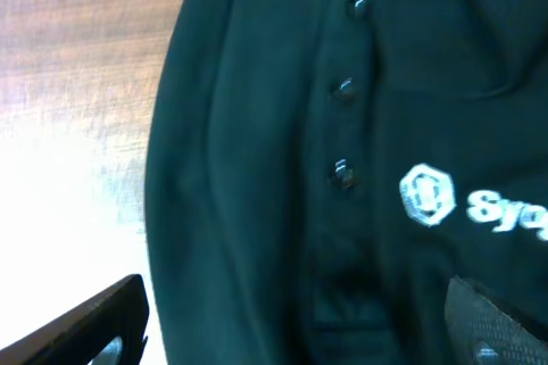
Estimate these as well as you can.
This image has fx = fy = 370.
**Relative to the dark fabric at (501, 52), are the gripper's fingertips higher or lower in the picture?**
The gripper's fingertips are lower in the picture.

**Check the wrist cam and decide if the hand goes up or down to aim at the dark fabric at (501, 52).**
It's up.

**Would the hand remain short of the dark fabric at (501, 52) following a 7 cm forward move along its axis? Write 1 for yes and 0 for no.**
1

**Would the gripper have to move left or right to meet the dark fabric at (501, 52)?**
Going by the photo, right.

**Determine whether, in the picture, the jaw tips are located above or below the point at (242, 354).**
The jaw tips appear above the point at (242, 354) in the picture.

